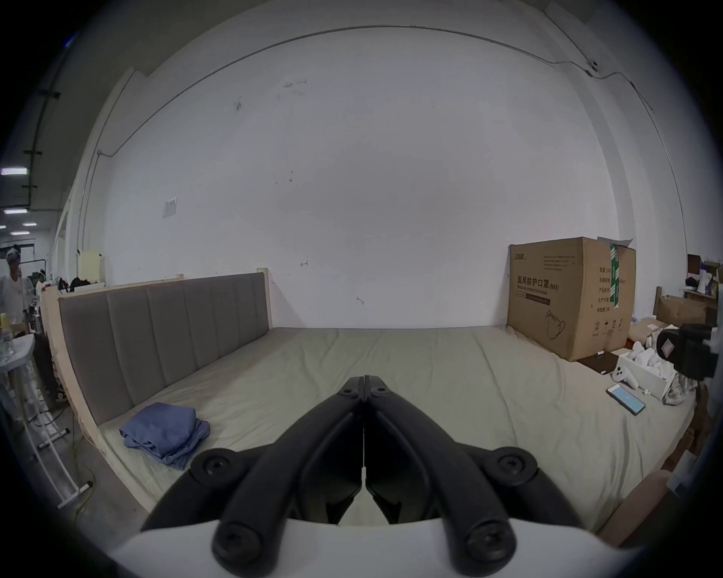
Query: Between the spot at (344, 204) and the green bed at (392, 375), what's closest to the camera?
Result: the green bed at (392, 375)
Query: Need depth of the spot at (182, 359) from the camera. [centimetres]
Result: approx. 58.3 cm
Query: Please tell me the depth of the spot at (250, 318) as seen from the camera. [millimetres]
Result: approx. 1061 mm
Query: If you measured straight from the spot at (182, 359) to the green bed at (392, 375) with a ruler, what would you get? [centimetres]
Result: approx. 77.4 cm
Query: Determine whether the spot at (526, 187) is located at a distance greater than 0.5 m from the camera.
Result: yes
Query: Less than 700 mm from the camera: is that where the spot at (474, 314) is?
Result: no
